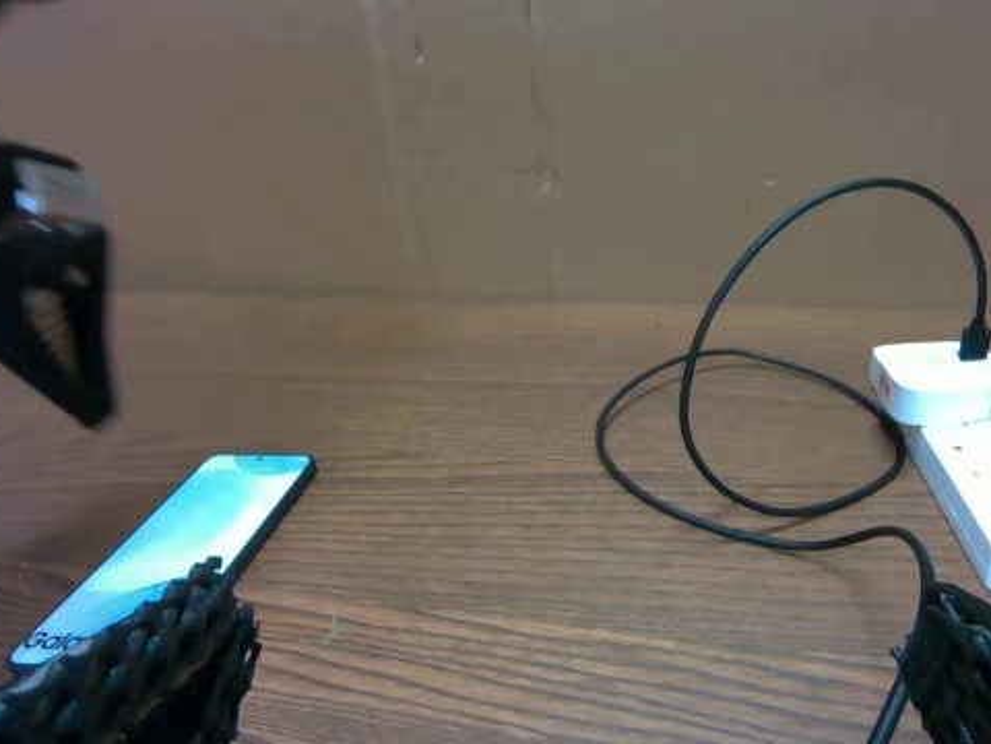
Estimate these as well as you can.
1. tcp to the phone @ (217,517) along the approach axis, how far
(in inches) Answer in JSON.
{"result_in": 9.1}
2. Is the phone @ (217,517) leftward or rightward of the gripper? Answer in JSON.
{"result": "left"}
